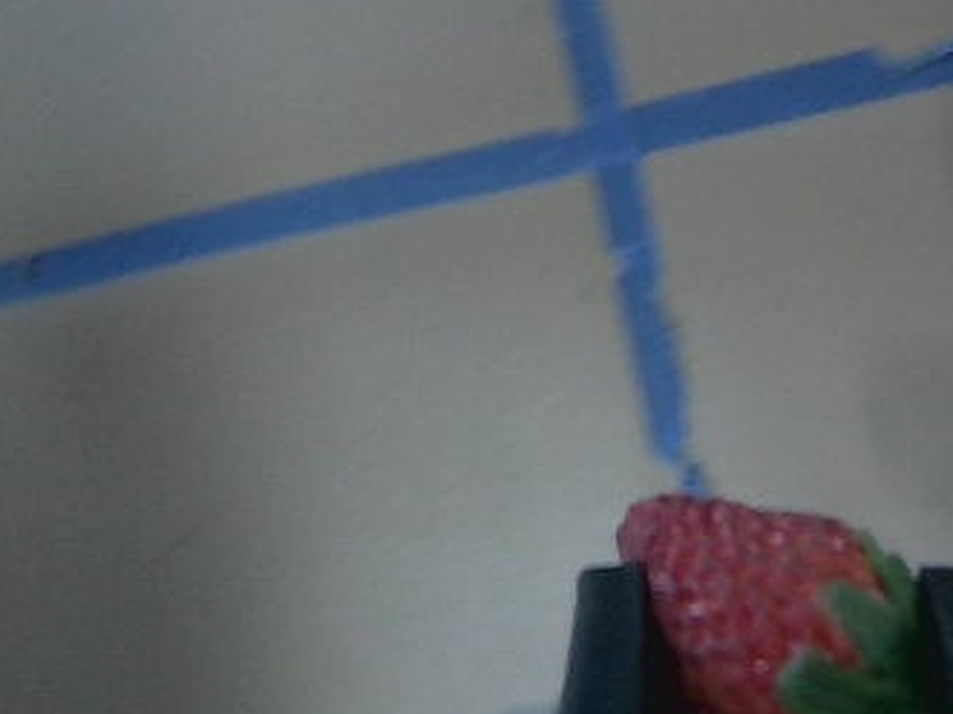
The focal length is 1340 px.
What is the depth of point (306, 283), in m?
0.274
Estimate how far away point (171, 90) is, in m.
0.284
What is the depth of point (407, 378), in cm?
26.7
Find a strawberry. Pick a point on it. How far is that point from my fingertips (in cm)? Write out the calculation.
Where the fingertips would meet: pixel (782, 654), depth ≈ 16.0 cm
Strawberry: pixel (787, 698), depth ≈ 13.9 cm
Forward = object depth - fingertip depth = 13.9 - 16.0 = -2.1 cm
Right of the fingertips ≈ -0.1 cm
Down from the fingertips ≈ -0.3 cm
Distance = √(forward² + right² + down²) = √((-2.1)² + (-0.1)² + (-0.3)²) = 2.1 cm
